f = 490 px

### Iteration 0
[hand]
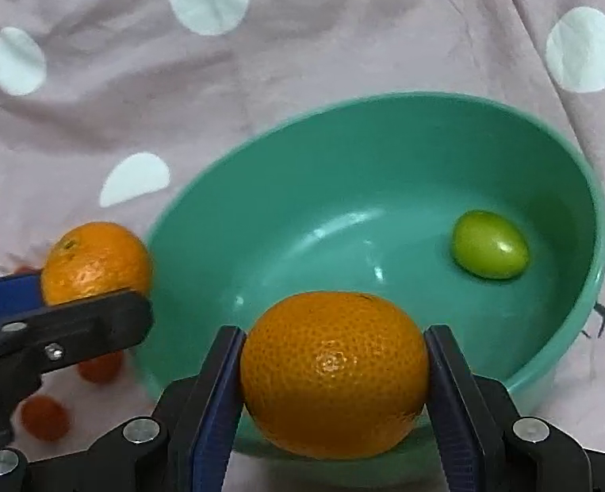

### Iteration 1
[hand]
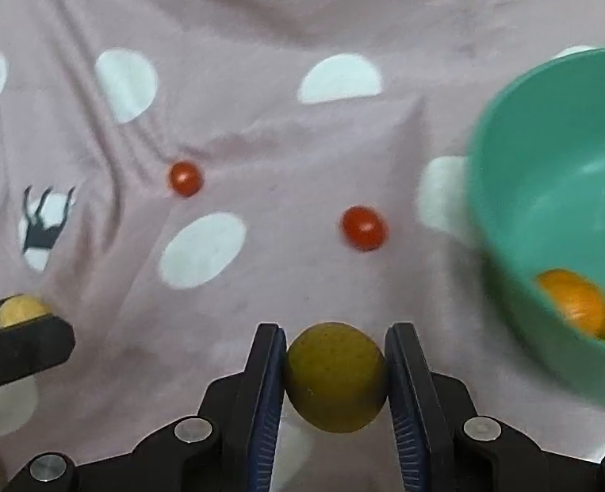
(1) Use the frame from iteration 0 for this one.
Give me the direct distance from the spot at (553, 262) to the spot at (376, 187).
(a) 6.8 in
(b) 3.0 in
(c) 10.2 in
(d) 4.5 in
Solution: (d) 4.5 in

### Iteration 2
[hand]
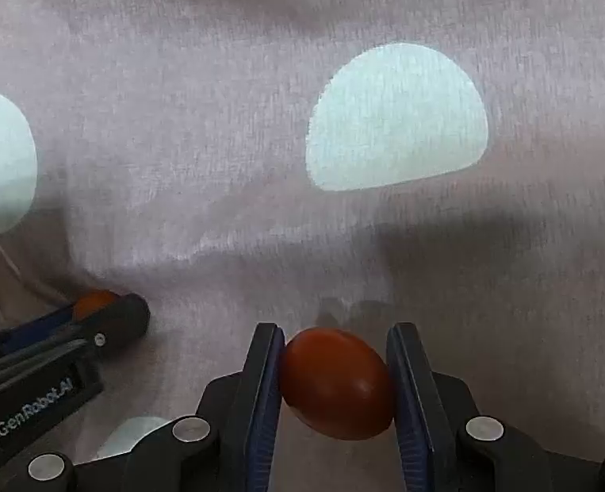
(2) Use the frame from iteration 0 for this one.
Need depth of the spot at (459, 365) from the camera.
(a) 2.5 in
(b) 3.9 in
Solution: (b) 3.9 in
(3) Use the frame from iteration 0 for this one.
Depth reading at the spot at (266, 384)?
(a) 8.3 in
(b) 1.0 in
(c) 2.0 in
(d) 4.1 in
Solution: (d) 4.1 in

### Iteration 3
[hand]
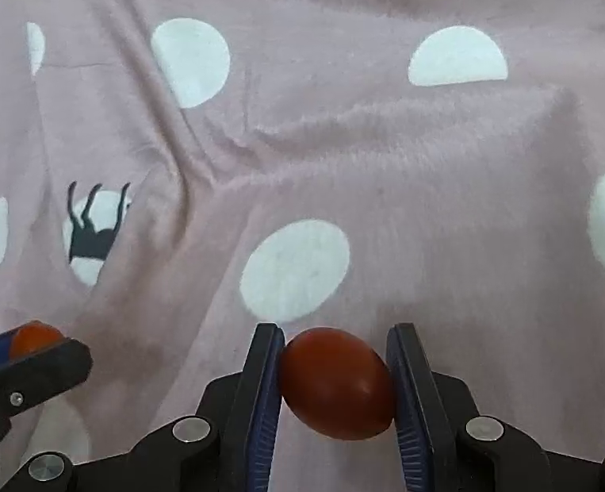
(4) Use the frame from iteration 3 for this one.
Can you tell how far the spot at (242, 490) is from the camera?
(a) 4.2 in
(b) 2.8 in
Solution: (b) 2.8 in
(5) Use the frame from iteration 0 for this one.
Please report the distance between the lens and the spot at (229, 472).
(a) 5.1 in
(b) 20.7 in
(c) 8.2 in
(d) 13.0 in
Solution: (c) 8.2 in
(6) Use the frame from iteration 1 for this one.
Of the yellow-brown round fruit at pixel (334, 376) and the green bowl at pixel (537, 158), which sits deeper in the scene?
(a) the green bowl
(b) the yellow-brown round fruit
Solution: (a) the green bowl
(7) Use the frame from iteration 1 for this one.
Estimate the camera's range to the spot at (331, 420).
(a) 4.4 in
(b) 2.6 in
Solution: (a) 4.4 in
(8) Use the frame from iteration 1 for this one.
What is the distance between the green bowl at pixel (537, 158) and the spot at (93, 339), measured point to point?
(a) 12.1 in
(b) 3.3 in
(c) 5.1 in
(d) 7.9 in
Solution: (a) 12.1 in
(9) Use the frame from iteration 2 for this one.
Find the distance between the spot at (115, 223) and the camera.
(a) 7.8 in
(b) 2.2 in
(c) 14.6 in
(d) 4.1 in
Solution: (a) 7.8 in
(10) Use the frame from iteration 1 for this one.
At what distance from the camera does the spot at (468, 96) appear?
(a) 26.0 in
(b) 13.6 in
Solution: (b) 13.6 in
